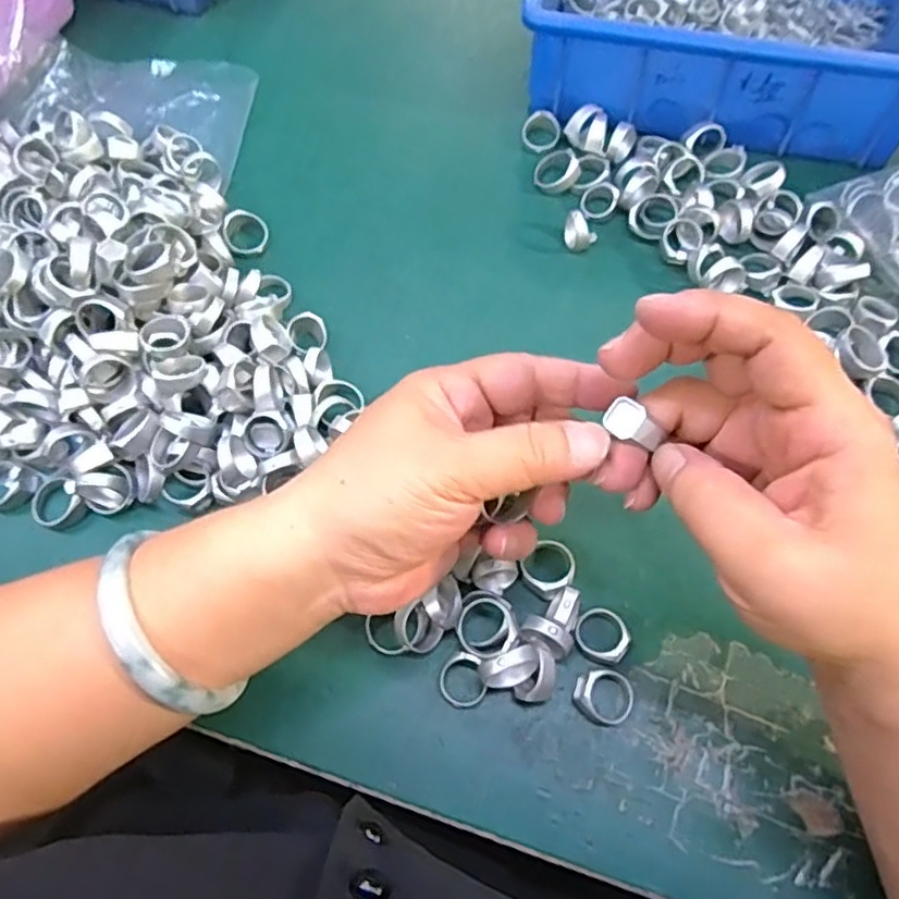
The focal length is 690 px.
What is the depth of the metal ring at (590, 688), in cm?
29.2
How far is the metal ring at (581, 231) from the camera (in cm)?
39.6
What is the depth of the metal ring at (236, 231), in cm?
40.5
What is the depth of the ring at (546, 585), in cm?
31.5
